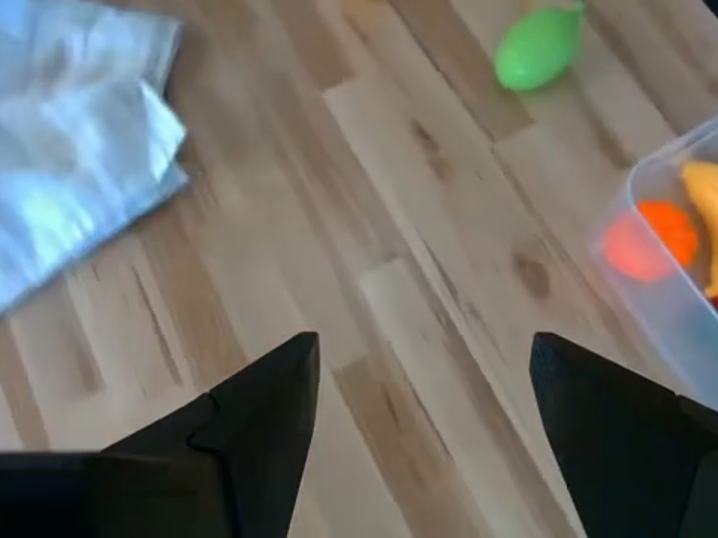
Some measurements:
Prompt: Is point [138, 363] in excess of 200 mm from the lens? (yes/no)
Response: Yes

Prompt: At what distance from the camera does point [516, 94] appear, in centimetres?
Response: 36.5 cm, roughly.

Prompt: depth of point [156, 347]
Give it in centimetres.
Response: 32.7 cm or so.

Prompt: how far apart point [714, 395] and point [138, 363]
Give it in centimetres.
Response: I'd say 35.8 cm.

